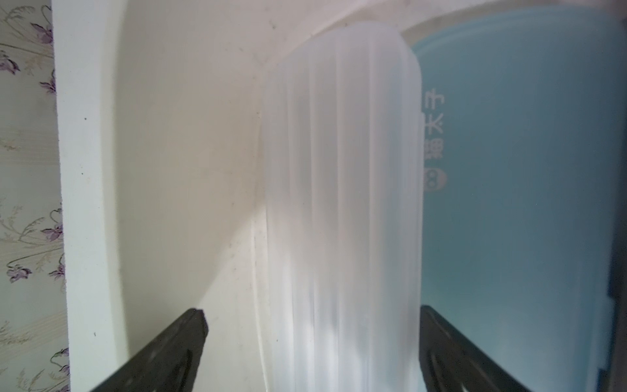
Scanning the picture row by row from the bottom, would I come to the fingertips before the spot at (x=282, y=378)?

No

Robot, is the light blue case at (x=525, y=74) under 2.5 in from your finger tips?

No

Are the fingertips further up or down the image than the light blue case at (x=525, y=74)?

Down

